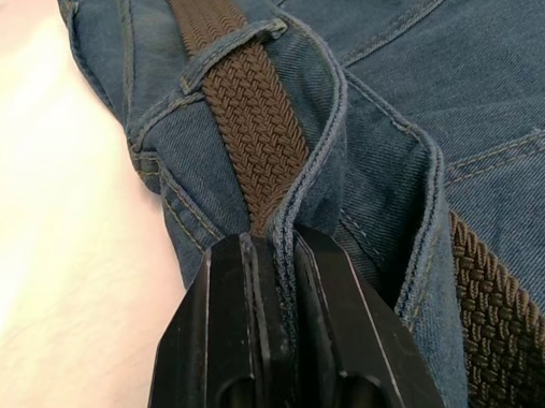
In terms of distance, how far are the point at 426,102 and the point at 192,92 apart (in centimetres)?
8.7

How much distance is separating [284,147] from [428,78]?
0.276 feet

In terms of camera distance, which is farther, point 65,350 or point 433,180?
point 65,350

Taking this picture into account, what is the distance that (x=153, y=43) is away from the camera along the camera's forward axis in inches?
8.46

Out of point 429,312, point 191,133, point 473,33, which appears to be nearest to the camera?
point 429,312

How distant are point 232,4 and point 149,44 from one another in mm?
48

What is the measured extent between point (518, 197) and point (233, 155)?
9.1cm

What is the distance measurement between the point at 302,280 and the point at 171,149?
0.08 m

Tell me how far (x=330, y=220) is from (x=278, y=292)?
0.04 meters

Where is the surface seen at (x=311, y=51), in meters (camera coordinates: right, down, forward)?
(0.013, -0.053, 0.145)

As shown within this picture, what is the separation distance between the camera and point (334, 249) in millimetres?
76

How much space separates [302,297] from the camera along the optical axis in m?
0.07

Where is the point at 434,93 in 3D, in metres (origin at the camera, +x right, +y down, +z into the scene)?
(0.062, -0.042, 0.165)

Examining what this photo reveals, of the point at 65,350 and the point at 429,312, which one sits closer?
the point at 429,312

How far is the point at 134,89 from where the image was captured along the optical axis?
7.51 inches

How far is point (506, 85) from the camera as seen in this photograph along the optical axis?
0.17 meters

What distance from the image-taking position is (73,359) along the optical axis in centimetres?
15.6

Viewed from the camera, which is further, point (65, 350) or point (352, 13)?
point (352, 13)

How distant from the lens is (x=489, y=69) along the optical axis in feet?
0.58

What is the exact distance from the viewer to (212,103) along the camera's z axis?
0.441 ft

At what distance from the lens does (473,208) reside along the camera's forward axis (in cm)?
13.3

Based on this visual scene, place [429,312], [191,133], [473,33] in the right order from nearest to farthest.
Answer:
[429,312] → [191,133] → [473,33]

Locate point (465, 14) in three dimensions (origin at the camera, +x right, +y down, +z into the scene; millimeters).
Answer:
(88, -86, 194)
